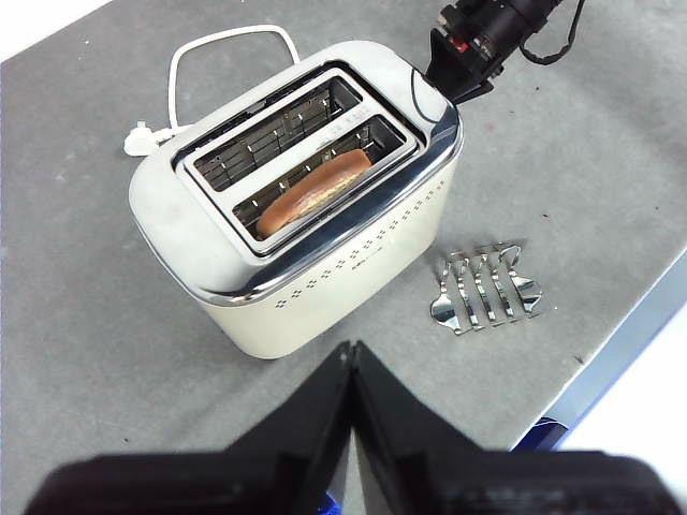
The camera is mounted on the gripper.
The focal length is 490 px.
Judged by actual dimensions rather than image size, the smaller of the bread and the toaster is the bread.
The displacement taking the toaster located at (277, 289) to the bread located at (335, 174), expressed in the camera's left/right, up/down and forward/back, is 39 mm right, 81 mm up and 17 mm forward.
